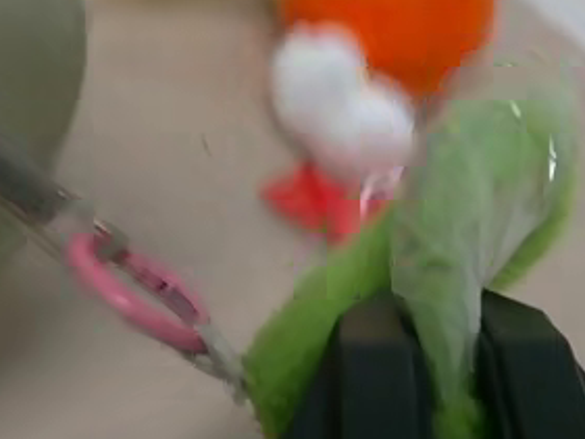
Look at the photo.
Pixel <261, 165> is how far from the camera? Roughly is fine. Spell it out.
Thirty-seven centimetres
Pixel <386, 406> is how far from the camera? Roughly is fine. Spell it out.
Seven centimetres
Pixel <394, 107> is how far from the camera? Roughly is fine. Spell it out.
Thirty-four centimetres
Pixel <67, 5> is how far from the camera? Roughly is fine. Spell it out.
Seventeen centimetres
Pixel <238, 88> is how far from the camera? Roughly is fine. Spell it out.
Forty centimetres
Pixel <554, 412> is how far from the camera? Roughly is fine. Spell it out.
Seven centimetres
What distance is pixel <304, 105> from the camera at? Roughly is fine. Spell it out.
Thirty-four centimetres
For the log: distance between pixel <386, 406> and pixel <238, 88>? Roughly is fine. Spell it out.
Thirty-four centimetres
